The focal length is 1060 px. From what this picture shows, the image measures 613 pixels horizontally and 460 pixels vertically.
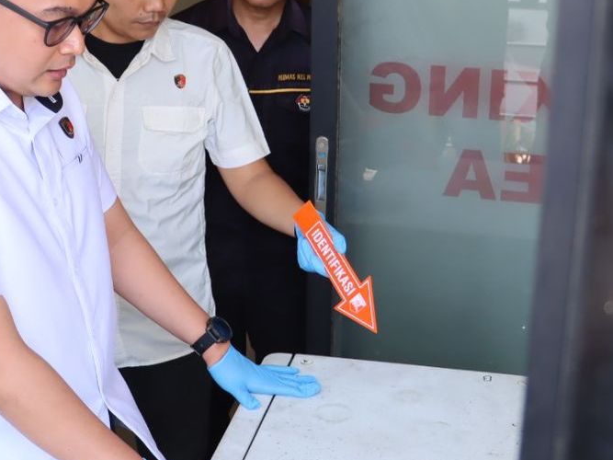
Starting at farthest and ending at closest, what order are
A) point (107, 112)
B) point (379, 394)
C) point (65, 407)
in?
point (107, 112) > point (379, 394) > point (65, 407)

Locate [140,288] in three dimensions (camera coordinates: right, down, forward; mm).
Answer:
(-256, 90, 1620)

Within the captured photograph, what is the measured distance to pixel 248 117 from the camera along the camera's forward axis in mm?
2081

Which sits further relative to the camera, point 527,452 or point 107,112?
point 107,112

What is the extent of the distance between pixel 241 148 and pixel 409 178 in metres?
0.40

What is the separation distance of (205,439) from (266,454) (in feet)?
2.98

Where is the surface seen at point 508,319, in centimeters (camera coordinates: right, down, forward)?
(43, 19, 230)

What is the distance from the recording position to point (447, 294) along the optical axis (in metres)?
2.32

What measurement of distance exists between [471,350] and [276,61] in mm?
771

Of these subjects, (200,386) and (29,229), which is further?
(200,386)

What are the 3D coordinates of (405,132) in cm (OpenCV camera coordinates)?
(20, -20, 222)

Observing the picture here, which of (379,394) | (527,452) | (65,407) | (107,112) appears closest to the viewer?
(527,452)

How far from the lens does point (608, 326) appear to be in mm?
458

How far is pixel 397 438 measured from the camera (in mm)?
1312

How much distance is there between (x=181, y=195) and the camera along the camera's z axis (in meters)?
2.05

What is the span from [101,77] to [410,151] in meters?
0.66

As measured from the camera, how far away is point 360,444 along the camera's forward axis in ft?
4.26

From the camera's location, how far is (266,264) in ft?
7.71

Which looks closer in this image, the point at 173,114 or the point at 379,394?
the point at 379,394

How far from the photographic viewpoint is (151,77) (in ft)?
6.61

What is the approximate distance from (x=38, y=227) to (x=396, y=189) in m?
1.08

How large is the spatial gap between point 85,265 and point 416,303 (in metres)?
1.07

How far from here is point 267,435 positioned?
133 cm
